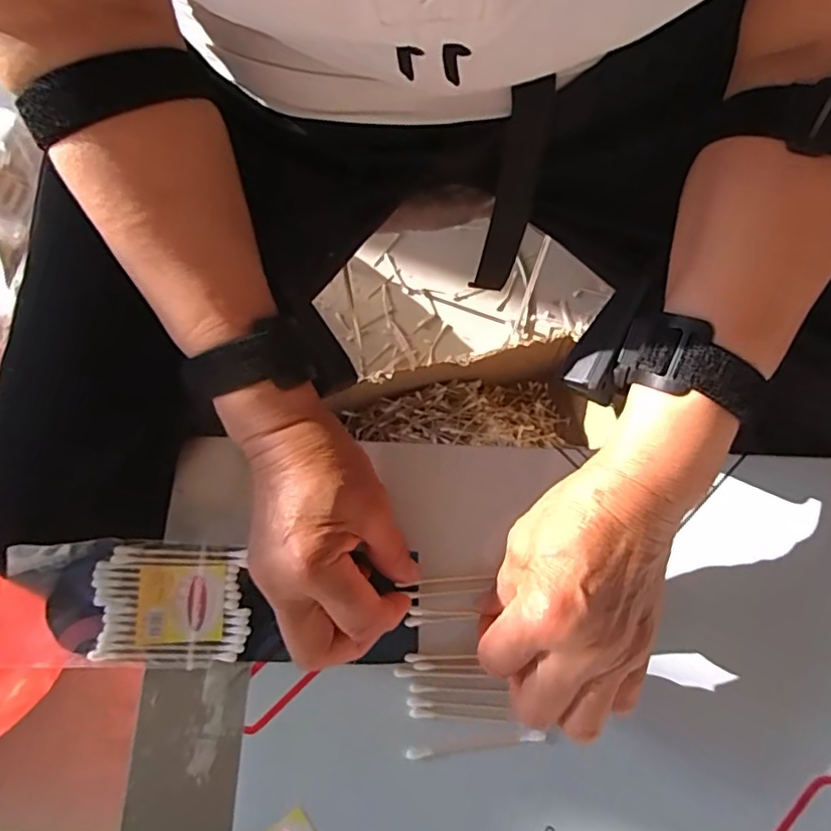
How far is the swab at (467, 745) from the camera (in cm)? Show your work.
Edge pixels: (404, 755), (546, 733)
Physical span ≈ 7.7 cm
Apparent span = sqrt((546 - 404)^2 + (755 - 733)^2) = 144 px
Focal length ≈ 590 px
Distance from the camera = focal length * physical span / apparent span = 590 * 7.7 / 144 = 31.5 cm
